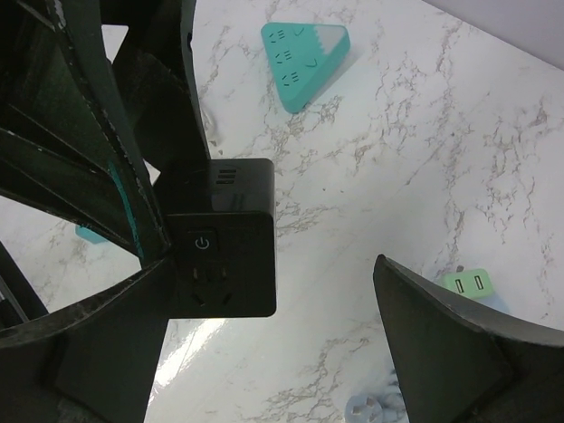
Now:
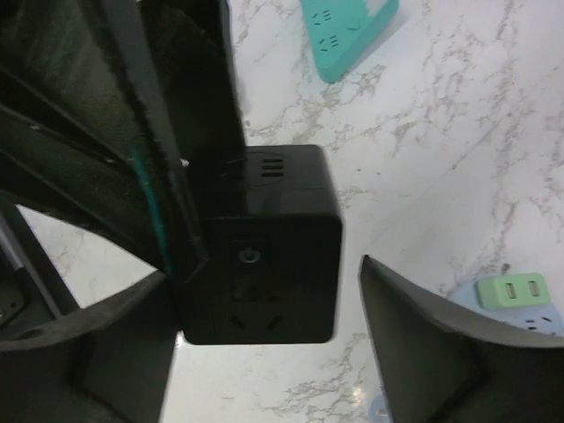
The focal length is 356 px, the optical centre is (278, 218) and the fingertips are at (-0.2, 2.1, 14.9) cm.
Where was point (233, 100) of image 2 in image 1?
[197, 123]
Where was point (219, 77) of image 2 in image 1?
[184, 105]
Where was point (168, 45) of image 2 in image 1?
[143, 81]
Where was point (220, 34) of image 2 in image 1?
[183, 72]
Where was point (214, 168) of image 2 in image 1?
[179, 177]
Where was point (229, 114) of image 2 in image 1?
[194, 134]
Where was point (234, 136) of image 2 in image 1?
[198, 151]
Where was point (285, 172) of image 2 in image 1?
[236, 180]
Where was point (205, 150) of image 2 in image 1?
[174, 163]
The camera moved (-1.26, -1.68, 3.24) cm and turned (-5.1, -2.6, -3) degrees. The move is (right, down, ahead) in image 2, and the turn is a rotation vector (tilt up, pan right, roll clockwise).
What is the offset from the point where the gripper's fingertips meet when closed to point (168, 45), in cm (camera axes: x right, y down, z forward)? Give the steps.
In image 1: (143, 81)
Lens distortion: small
Without the rotation = (143, 81) rotated by (5.1, 2.6, 3) degrees = (165, 39)
Disparity in y = 39 − 45 = -6 px, too small to triangulate
Depth by eye ≈ 13.6 cm
Right of the camera = (x − centre x) × depth / focal length = (168 − 278) × 13.6 / 356 = -4.2 cm
Down from the camera = (y − centre y) × depth / focal length = (45 − 218) × 13.6 / 356 = -6.6 cm
Offset = (right, down, depth) − fingertips = (-4.2, -6.6, 13.6) − (-0.2, 2.1, 14.9) = (-4.0, -8.7, -1.3) cm
If I closed now, would that point be between the fingertips? no
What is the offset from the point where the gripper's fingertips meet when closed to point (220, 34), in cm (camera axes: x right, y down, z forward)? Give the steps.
In image 1: (183, 72)
Lens distortion: small
Without the rotation = (183, 72) rotated by (5.1, 2.6, 3) degrees = (205, 31)
Disparity in x = 205 − 220 = -15 px
Pixels from centre = 205 − 278 = -73 px
Depth = (focal length × move right − pixels from centre × move ahead) / disparity = (356 × (-1.26) − (-73) × 3.24) / (-15) = (-448.56 − (-236.52)) / (-15) = -212.04 / (-15) = 14.1 cm
Right of the camera = (x − centre x) × depth / focal length = (220 − 278) × 14.1 / 356 = -2.3 cm
Down from the camera = (y − centre y) × depth / focal length = (34 − 218) × 14.1 / 356 = -7.3 cm
Offset = (right, down, depth) − fingertips = (-2.3, -7.3, 14.1) − (-0.2, 2.1, 14.9) = (-2.1, -9.4, -0.8) cm
If I closed now, would that point be between the fingertips? no
